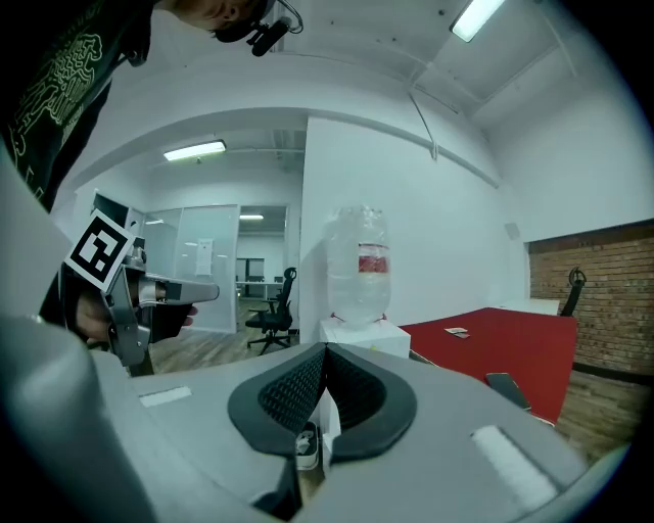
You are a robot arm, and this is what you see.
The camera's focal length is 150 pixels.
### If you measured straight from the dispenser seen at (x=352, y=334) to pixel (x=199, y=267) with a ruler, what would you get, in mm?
2909 mm

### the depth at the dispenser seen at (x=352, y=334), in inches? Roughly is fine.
19 in

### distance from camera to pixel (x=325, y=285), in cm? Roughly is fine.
73 cm

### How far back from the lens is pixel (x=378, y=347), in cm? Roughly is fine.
45 cm

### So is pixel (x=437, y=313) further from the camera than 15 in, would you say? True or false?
True

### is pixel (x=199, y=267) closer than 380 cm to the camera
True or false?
True

